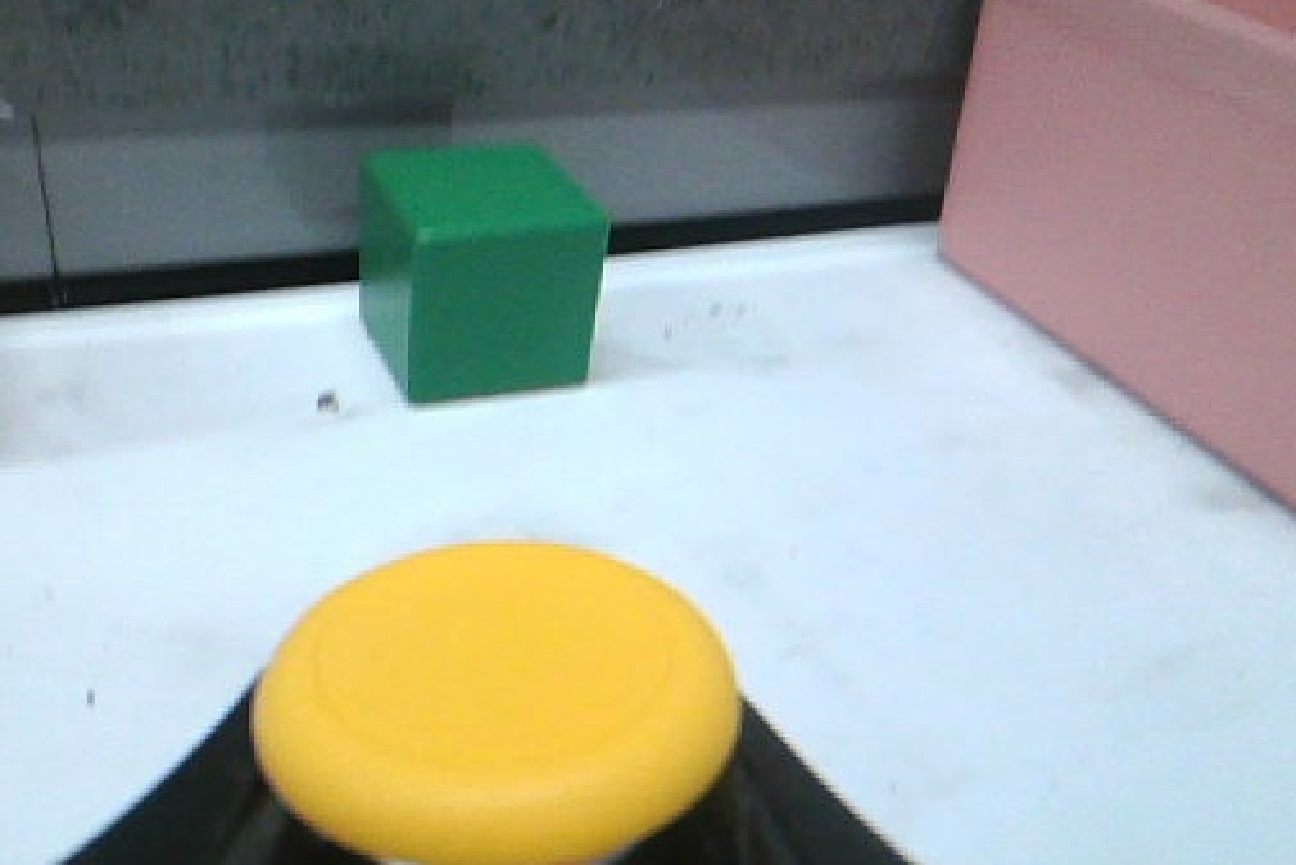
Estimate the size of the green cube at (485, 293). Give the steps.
Physical size ≈ 6.4 cm
Endpoints: (478, 146), (490, 392)
Apparent size = √((490 − 478)² + (392 − 146)²) = 246 px
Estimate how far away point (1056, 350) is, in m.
0.361
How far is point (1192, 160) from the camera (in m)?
0.305
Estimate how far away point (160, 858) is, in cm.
8.3
